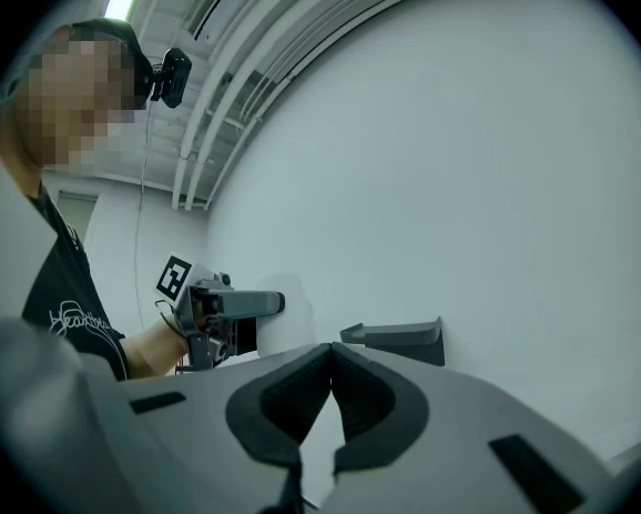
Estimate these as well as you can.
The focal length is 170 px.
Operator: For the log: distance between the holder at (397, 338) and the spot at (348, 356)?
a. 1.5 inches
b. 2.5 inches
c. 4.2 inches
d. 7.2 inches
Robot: d.
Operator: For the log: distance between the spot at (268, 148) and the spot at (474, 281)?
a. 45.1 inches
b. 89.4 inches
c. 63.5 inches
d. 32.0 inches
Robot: a.
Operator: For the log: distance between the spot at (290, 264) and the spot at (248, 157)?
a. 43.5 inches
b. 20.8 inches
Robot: a.
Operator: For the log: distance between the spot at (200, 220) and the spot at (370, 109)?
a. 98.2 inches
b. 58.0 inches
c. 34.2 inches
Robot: a.
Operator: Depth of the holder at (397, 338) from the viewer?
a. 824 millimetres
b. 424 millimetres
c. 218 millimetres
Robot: c.
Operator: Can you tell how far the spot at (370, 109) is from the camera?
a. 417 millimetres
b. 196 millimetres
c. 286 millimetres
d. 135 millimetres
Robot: a.
